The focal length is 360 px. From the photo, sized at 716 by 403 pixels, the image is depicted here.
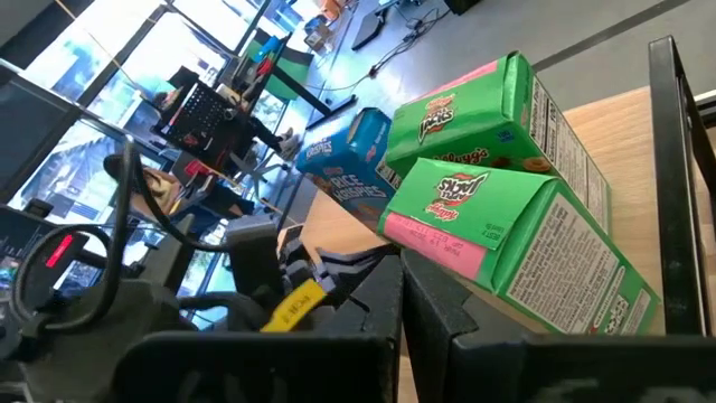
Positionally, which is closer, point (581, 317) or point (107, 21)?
point (581, 317)

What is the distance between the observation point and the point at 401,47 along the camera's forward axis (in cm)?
288.2

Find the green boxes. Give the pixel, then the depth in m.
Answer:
(505,242), 0.113 m

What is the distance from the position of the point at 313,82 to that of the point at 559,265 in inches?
150.01

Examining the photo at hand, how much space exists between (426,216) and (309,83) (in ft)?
12.307

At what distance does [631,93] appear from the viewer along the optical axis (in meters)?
0.246

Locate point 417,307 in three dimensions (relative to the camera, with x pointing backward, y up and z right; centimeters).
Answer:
(-8.0, -2.3, 1.2)

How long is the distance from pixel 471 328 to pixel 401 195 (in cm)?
10.7

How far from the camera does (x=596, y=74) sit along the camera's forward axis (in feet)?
4.796

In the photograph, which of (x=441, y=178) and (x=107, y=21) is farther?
(x=107, y=21)

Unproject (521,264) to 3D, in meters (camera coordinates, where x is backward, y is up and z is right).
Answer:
(-0.111, -0.019, 0.048)

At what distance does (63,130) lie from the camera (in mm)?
2922

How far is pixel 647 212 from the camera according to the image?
202 mm

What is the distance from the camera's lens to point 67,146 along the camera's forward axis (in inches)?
115.02

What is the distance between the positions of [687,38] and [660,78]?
1545mm

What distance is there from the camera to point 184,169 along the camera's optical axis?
2.349 meters

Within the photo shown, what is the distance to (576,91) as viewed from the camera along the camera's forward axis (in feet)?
4.888

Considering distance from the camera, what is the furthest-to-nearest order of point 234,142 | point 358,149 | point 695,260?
point 234,142 > point 358,149 > point 695,260
